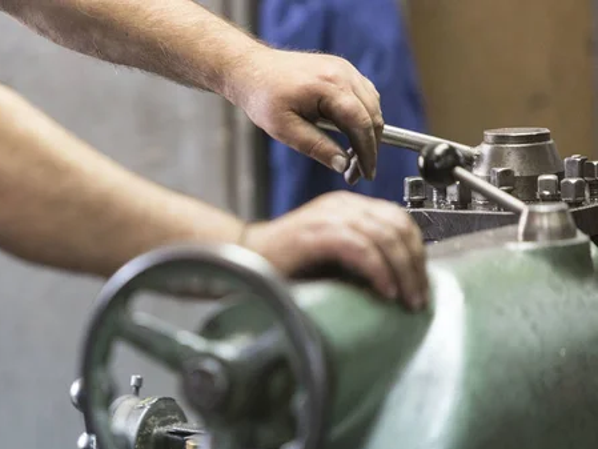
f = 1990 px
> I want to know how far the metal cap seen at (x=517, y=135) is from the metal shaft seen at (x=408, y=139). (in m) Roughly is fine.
0.1
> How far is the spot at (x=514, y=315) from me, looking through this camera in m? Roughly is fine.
1.5
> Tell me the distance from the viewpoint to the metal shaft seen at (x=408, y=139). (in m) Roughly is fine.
1.9
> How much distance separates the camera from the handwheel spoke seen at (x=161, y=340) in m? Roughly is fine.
1.4
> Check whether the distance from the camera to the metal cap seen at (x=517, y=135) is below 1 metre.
No
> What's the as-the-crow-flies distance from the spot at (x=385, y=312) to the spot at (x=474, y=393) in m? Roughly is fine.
0.1
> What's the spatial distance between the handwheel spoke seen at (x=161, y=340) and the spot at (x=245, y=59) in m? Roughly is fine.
0.7
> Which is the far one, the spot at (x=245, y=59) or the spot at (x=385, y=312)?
spot at (x=245, y=59)
